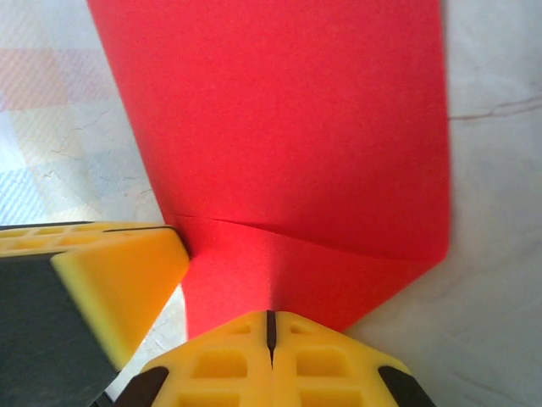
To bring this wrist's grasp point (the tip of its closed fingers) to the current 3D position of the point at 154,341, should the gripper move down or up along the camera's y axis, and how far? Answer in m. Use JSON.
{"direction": "down", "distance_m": 0.037}

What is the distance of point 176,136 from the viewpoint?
0.315 ft

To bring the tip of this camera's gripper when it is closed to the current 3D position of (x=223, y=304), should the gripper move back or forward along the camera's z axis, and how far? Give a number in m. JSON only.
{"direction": "forward", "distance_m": 0.017}

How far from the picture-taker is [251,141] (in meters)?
0.08

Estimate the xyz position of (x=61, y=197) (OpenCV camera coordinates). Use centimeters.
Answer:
(-12.7, -0.5, 20.3)

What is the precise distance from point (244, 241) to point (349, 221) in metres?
0.03

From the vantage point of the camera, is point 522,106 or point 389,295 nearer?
point 522,106

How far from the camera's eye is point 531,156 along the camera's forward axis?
0.146 ft

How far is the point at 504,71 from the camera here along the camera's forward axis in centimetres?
4.3

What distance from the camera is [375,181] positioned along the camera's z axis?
0.06 metres

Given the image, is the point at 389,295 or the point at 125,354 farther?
the point at 125,354

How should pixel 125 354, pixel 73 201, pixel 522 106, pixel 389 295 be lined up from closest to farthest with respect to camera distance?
pixel 522 106 → pixel 389 295 → pixel 125 354 → pixel 73 201

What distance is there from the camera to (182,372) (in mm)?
61

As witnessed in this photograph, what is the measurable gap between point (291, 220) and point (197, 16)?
51mm

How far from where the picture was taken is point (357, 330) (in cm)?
7.6

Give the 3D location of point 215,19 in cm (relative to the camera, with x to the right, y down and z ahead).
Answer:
(-1.1, -4.1, 7.2)

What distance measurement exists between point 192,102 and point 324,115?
4.0cm

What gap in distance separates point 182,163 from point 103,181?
6.9cm

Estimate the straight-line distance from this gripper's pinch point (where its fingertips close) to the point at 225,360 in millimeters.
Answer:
25

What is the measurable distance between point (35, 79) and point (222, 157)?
0.455 feet

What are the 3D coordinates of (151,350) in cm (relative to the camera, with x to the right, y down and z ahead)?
(-6.5, 8.1, 18.4)

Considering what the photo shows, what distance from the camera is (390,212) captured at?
6.0cm

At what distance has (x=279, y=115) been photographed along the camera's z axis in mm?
69

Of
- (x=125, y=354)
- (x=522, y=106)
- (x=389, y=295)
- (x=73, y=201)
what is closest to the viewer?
(x=522, y=106)

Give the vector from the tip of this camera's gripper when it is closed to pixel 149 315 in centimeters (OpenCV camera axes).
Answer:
(-3.5, -0.3, 0.2)

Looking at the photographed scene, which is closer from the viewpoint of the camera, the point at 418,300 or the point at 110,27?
the point at 418,300

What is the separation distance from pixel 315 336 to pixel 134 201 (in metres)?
0.09
